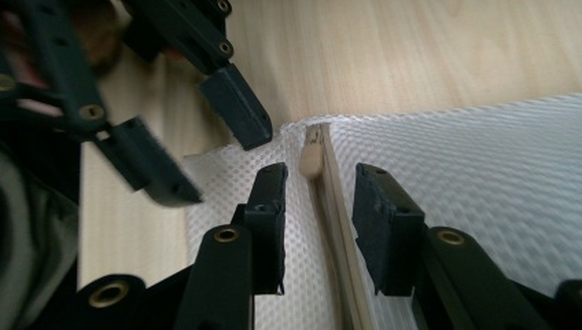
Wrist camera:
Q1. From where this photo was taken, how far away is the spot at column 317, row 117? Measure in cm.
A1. 17.4 cm

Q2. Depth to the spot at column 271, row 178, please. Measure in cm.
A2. 9.0 cm

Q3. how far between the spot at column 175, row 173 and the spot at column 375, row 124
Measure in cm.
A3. 10.8 cm

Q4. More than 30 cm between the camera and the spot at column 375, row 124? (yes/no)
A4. No

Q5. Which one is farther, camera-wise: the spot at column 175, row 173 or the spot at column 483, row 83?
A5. The spot at column 483, row 83

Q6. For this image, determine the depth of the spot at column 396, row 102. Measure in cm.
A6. 17.3 cm

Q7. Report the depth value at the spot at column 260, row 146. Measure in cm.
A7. 17.0 cm

